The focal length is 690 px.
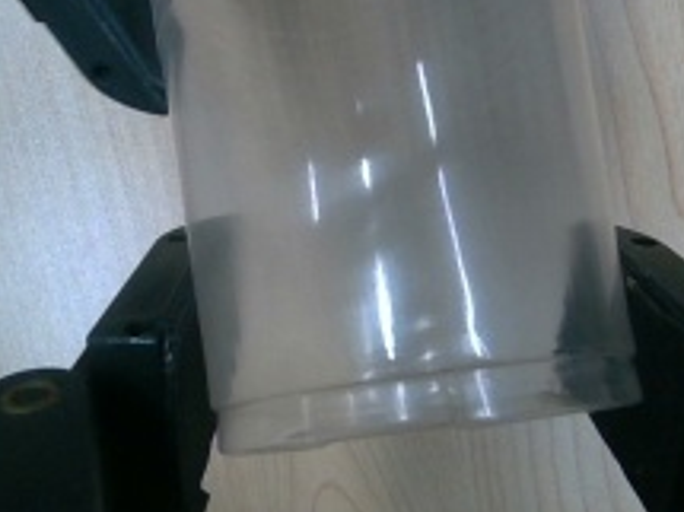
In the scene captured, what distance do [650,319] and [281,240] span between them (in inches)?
1.69

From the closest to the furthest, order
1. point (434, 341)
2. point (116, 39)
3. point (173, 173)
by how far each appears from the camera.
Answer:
point (434, 341) → point (116, 39) → point (173, 173)

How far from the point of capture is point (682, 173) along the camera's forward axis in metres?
0.22

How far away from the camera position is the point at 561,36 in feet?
0.26

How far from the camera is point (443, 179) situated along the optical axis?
73 millimetres

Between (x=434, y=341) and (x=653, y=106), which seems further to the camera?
(x=653, y=106)

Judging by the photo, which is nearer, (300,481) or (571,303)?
(571,303)

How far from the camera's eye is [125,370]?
0.07m

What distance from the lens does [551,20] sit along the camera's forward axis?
0.259ft

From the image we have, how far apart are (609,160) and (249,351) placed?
17.3 centimetres

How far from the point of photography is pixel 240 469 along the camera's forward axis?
0.22 m

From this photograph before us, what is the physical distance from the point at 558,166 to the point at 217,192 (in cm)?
3.8

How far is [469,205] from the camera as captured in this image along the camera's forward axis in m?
0.07

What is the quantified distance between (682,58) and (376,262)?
7.30 inches

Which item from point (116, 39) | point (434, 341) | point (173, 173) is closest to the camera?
point (434, 341)

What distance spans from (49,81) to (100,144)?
0.075 feet

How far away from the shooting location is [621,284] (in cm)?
8.2

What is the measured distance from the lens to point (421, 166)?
0.240ft

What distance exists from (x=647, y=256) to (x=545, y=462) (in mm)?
155

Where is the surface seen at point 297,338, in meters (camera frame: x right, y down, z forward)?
(-0.005, 0.009, 0.073)

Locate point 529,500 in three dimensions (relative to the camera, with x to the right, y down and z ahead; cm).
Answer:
(6.1, 8.0, 22.8)

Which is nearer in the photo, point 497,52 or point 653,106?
point 497,52

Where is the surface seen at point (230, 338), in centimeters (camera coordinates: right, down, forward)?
(-1.2, 0.9, 7.7)
